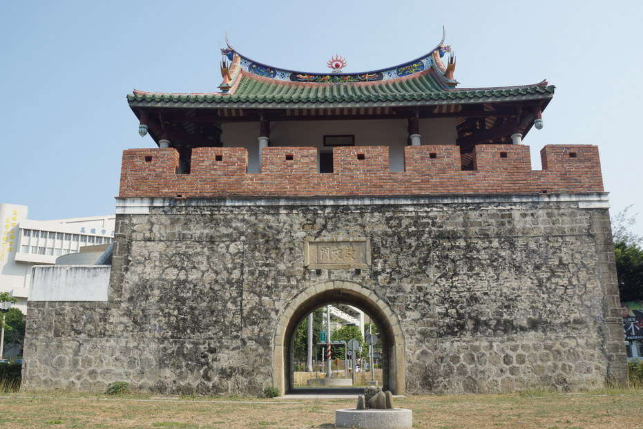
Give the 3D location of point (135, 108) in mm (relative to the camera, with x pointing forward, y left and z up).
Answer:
(10441, 3622, 2074)

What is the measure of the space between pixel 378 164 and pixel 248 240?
9.30ft

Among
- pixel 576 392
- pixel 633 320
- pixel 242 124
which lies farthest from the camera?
pixel 633 320

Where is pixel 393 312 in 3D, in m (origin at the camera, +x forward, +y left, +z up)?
(9.61, -1.28, -1.75)

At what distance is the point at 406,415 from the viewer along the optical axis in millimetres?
6040

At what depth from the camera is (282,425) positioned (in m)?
6.33

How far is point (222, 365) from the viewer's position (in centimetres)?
940

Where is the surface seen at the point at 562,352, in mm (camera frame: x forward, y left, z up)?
(9412, -4194, -2403)

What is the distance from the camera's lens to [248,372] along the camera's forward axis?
9.39 metres

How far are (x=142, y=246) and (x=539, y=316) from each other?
24.0ft

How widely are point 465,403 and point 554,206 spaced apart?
4.10 meters

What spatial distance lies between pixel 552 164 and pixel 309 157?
4.62 metres

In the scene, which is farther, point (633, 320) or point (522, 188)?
point (633, 320)

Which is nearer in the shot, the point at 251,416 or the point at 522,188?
the point at 251,416

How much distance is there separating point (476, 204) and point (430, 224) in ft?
3.10

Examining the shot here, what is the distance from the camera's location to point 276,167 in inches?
404

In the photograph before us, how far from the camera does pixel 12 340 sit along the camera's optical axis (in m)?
38.3

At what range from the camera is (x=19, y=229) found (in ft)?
169

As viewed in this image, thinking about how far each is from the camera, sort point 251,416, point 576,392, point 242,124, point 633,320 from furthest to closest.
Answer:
point 633,320
point 242,124
point 576,392
point 251,416

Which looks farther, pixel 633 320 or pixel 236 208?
pixel 633 320

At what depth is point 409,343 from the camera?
9473 mm

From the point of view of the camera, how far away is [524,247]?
9882 mm

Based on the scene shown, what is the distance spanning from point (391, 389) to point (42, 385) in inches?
246
